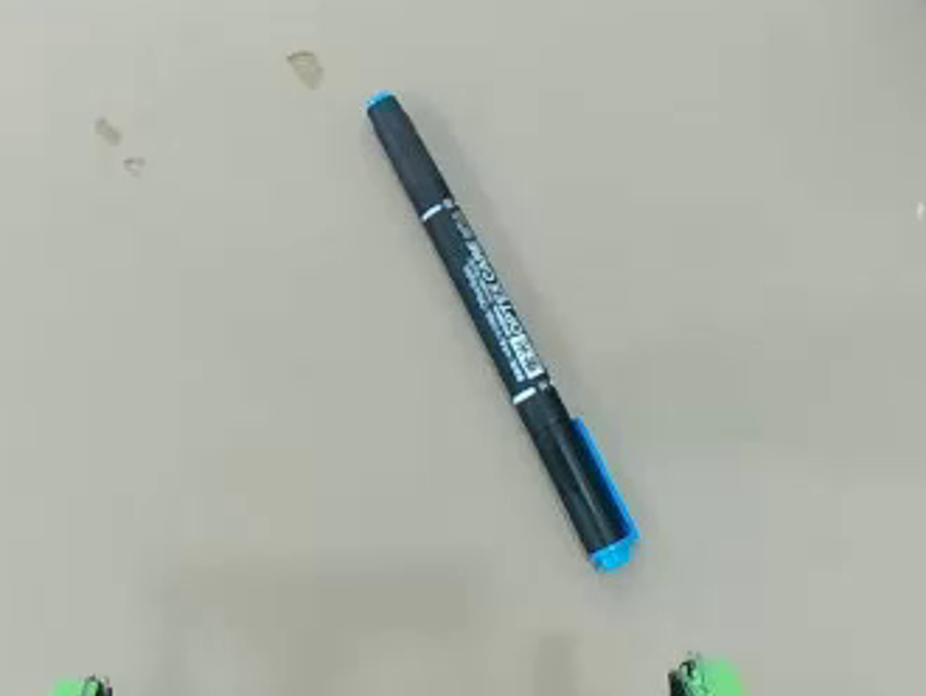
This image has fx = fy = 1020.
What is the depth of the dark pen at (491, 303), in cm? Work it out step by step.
Real size ~ 13.2 cm
Edges: (385, 94), (624, 564)
Size in the image = sqrt((624 - 385)**2 + (564 - 94)**2) = 527 px
Distance from the camera = focal length * real size / size in the image = 1020 * 13.2 / 527 = 25.5 cm
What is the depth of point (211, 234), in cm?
26.4
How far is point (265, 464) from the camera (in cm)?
25.5
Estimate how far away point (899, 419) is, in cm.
23.3
